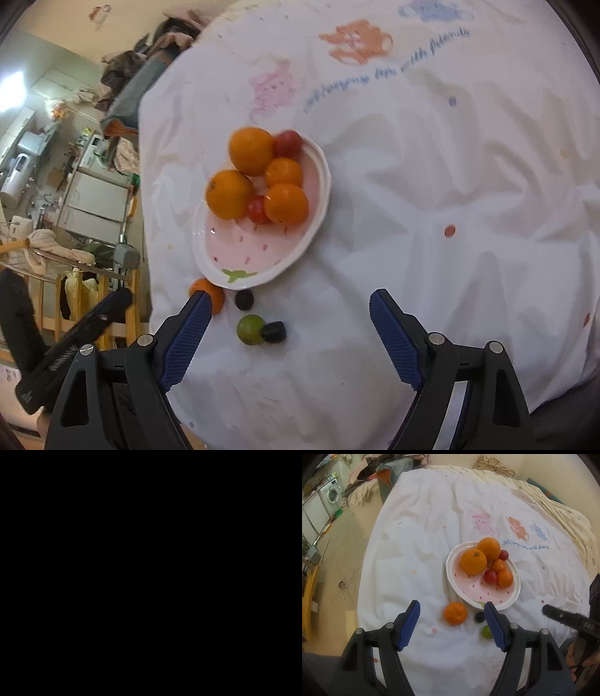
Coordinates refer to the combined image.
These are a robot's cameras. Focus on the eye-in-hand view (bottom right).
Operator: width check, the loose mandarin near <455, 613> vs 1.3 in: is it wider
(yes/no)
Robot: yes
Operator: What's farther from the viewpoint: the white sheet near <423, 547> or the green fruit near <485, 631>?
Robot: white sheet
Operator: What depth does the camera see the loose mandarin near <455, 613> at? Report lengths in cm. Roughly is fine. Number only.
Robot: 20
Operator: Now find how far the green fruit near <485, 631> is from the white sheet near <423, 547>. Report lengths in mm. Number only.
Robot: 241
